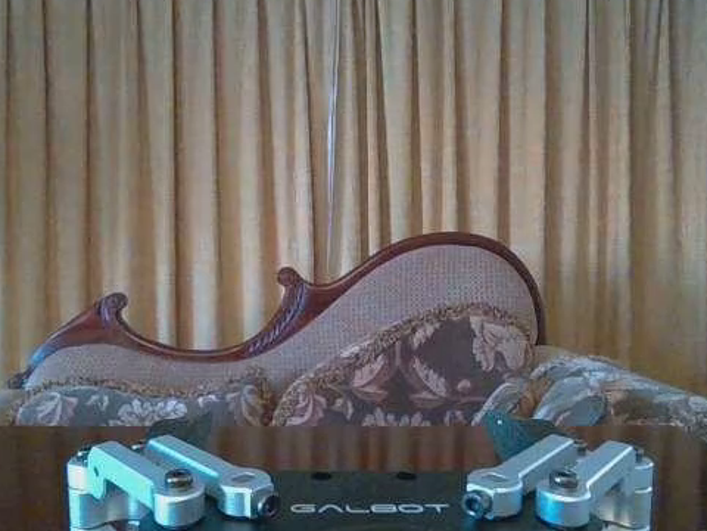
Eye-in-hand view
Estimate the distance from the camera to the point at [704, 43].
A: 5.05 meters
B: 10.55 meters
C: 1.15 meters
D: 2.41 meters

D

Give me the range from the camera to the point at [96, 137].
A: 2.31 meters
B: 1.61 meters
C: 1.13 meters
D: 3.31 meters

A

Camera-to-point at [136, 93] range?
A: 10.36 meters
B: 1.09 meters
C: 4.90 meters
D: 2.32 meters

D

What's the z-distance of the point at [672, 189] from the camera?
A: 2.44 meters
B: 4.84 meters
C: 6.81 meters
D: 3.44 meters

A

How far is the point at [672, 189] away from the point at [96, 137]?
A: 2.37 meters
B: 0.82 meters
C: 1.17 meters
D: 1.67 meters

A

